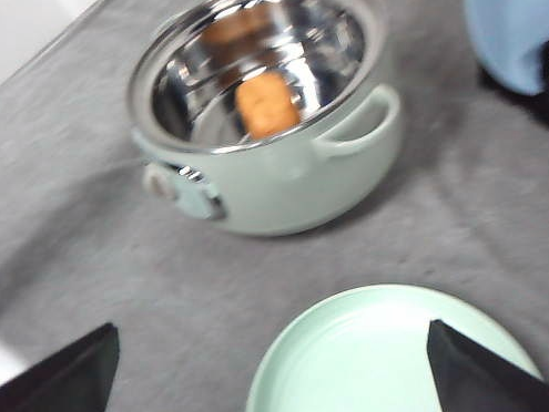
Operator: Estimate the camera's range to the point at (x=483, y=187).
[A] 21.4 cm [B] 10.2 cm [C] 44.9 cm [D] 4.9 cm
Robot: C
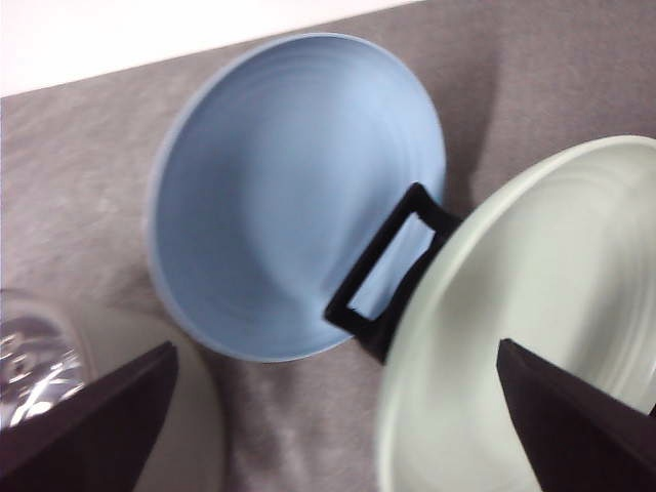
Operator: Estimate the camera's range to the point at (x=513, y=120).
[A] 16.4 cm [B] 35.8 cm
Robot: B
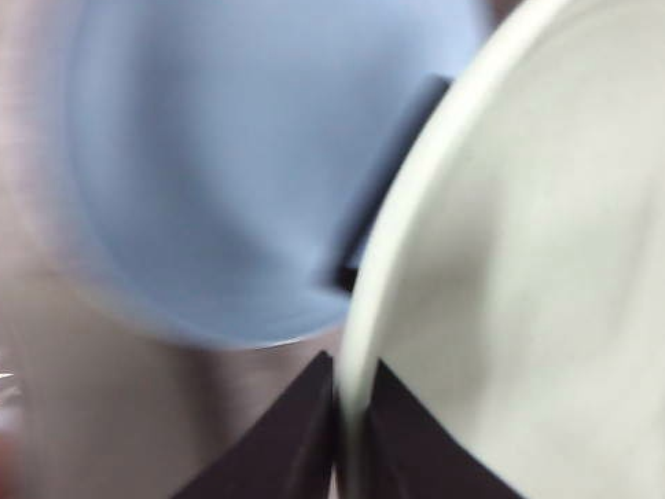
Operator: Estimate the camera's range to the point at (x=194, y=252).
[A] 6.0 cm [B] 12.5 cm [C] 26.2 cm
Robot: C
